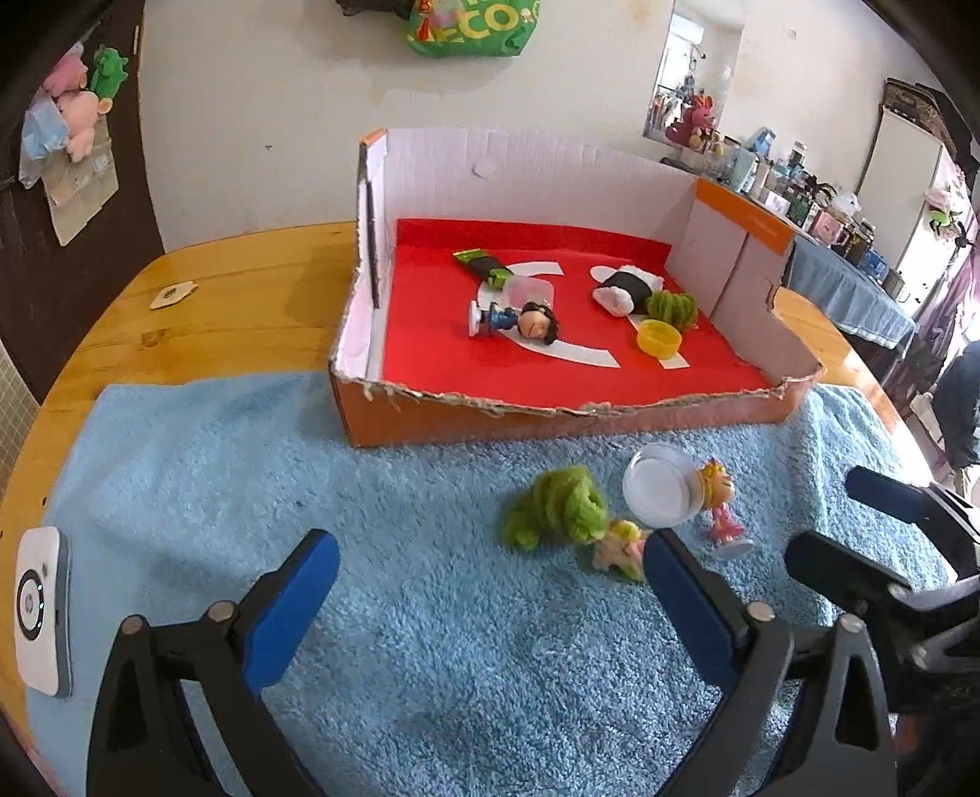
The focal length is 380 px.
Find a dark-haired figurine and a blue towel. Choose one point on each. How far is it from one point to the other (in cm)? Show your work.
Dark-haired figurine: at (536, 322), depth ≈ 20.7 cm
Blue towel: at (464, 665), depth ≈ 11.1 cm
Gap in the image plane ≈ 14.5 cm
Depth gap = 20.7 − 11.1 = 9.6 cm
Straight-line distance = √(gap in the image plane² + depth gap²) = √(14.5² + 9.6²) = 17.4 cm
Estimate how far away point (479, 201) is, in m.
0.27
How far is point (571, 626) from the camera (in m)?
0.12
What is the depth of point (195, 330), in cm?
21.4
